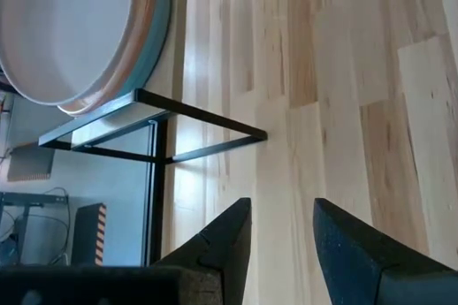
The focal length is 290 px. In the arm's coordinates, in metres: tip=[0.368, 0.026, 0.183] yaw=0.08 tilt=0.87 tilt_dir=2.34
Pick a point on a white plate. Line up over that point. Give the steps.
White plate: at (57, 35)
Where the gripper would land: (400, 230)
Error right in the picture ≈ -0.286 m
Error up in the picture ≈ 0.215 m
Picture right, in the arm's axes = (cos(yaw), sin(yaw)) = (cos(0.08), sin(0.08)) = (0.997, 0.080)
Picture up, in the arm's axes = (-sin(yaw), cos(yaw)) = (-0.080, 0.997)
Move = error right · picture right + error up · picture up = -0.286 · (0.997, 0.080) + 0.215 · (-0.080, 0.997) = (-0.302, 0.191) m
Target = tip + move = (0.368, 0.026) + (-0.302, 0.191) = (0.066, 0.217) m
Length of the move = √((-0.302)² + 0.191²) = 0.357 m
Lined up already (within 0.02 m)? 0.357 ≥ 0.02, so no
